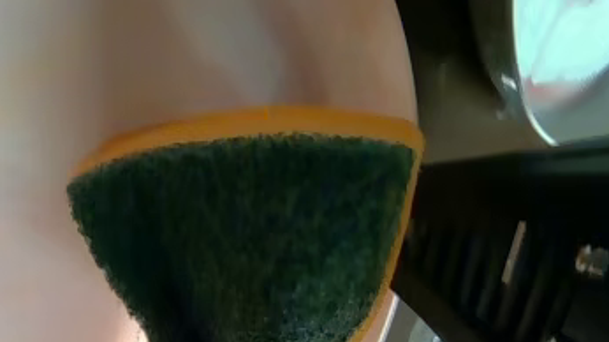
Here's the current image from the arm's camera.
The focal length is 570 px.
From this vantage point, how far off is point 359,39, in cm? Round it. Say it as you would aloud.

Fourteen centimetres

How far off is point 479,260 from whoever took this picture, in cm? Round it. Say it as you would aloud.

Thirteen centimetres

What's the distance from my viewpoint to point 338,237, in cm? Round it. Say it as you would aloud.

Nine centimetres

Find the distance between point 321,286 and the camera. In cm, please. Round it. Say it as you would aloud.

Nine centimetres

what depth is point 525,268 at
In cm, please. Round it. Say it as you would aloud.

Twelve centimetres

